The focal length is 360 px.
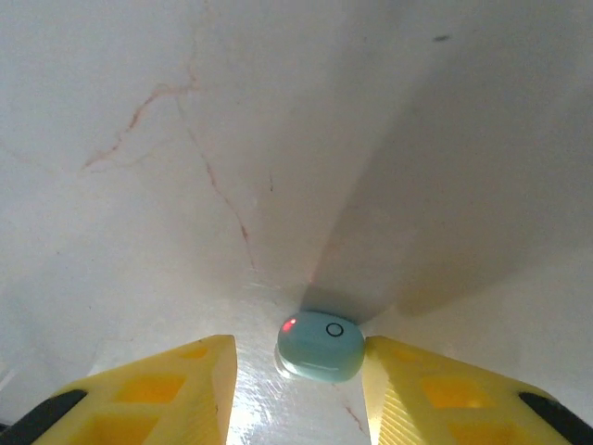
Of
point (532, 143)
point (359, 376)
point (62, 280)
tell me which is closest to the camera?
point (532, 143)

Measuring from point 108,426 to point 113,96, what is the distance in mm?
63

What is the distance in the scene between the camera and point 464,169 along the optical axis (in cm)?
6.1

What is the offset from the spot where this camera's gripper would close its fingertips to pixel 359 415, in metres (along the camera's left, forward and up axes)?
(-0.020, 0.023, -0.029)

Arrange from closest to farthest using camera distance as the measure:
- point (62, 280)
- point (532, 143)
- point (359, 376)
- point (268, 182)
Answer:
1. point (532, 143)
2. point (268, 182)
3. point (359, 376)
4. point (62, 280)

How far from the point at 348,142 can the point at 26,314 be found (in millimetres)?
172

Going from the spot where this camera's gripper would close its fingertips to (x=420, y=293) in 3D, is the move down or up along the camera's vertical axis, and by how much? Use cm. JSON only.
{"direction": "up", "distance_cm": 1.8}

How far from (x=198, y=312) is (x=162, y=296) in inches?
0.51

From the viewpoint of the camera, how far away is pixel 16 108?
0.088m

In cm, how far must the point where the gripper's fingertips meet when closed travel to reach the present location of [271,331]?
1.5

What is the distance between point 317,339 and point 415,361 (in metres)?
0.023

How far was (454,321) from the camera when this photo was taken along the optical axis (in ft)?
0.265

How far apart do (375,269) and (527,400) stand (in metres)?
0.035

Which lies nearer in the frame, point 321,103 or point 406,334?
point 321,103

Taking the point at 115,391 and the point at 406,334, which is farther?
the point at 406,334

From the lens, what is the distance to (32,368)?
0.205 meters

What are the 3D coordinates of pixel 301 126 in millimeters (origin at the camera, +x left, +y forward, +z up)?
(-1, 66, 17)

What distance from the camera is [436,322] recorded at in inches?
3.25

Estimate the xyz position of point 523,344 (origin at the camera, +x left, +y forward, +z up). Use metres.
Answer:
(-0.050, 0.078, -0.027)

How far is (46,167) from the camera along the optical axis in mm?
97

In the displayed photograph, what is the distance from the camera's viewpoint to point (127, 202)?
0.094 metres

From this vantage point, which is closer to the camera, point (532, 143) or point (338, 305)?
point (532, 143)

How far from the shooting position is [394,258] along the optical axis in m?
0.076

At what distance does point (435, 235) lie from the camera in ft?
0.228

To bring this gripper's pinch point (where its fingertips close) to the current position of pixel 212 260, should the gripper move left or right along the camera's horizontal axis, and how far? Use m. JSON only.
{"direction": "left", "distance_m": 0.023}

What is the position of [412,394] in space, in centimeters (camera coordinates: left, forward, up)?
(-2.1, 6.3, -3.0)

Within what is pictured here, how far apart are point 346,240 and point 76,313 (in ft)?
0.402
